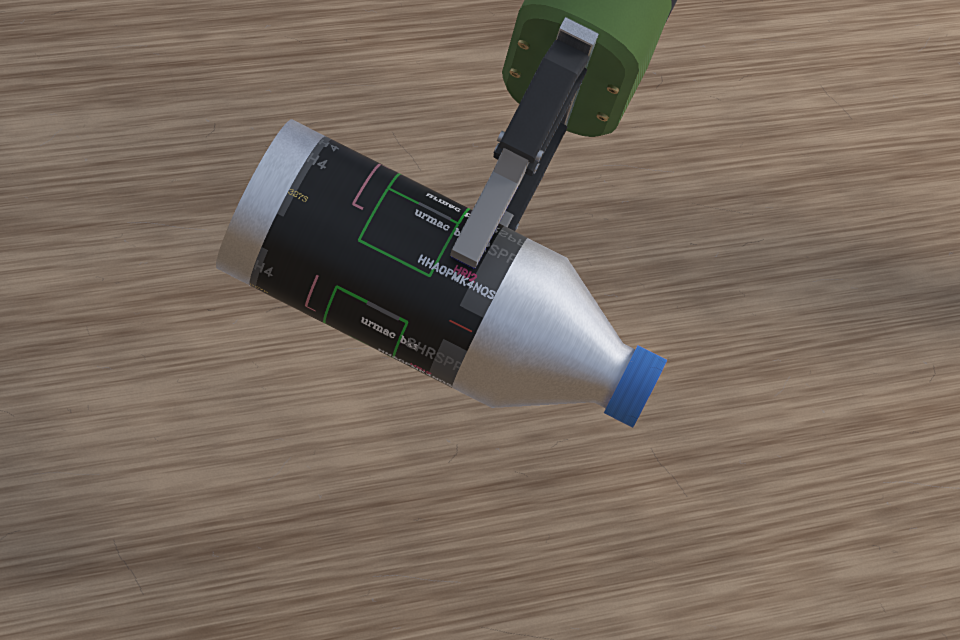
farther item, the spot at pixel (351,347) vs the bottle at pixel (419,297) - The spot at pixel (351,347)
farther target (the spot at pixel (312,119), the spot at pixel (421,620)) - The spot at pixel (312,119)
the spot at pixel (320,261) camera depth - 1.29m
sensor-to-spot at pixel (370,285) distance - 1.29m
est. distance the spot at pixel (291,149) to the bottle at pixel (419,297) - 0.08m
